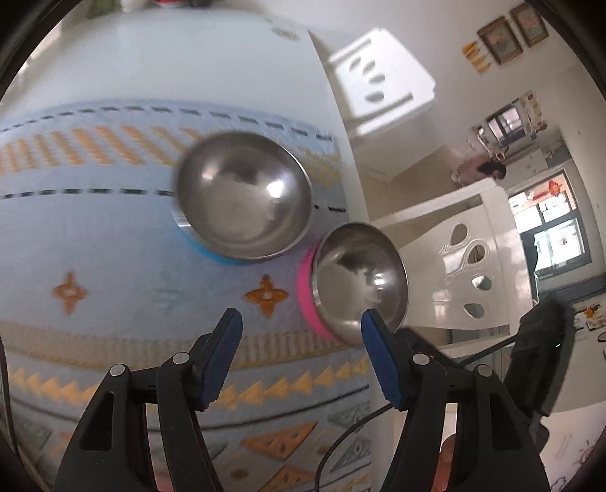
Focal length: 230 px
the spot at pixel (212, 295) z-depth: 7.7 inches
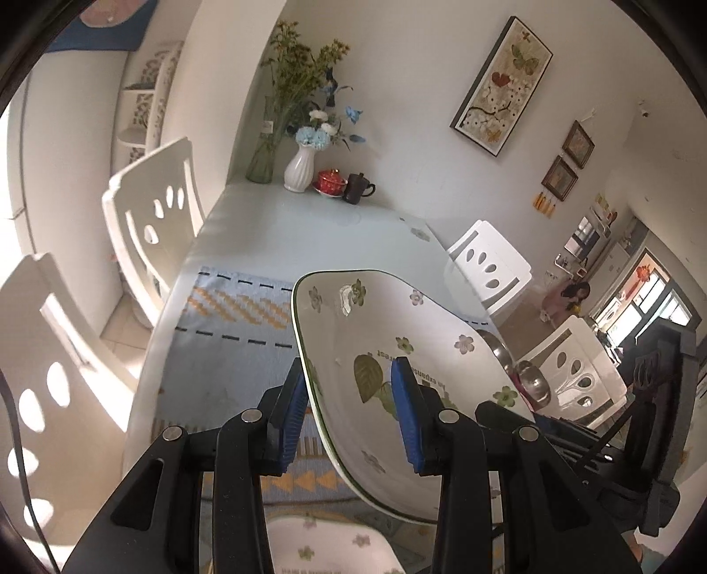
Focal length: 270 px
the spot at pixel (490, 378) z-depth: 7.1 inches
